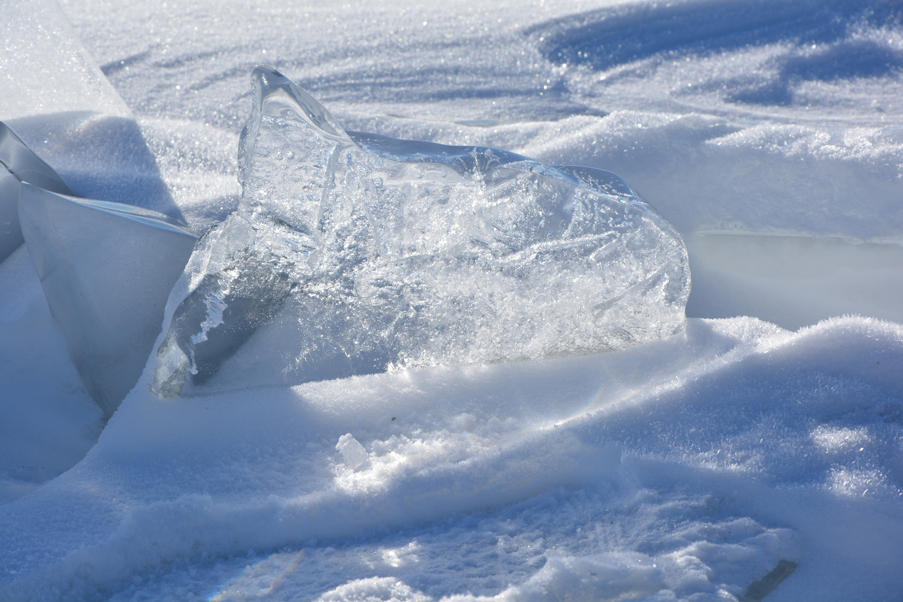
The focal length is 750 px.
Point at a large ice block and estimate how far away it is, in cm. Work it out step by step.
Location: (410, 260)
Edges: (189, 263), (684, 252)
Apparent span = √((684 - 189)² + (263 - 252)²) = 495 px
Physical span ≈ 65.0 cm
Distance = focal length · physical span / apparent span = 750 · 65.0 / 495 = 98.5 cm
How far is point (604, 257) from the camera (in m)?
0.980
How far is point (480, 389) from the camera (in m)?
0.934
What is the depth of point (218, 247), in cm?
95.9
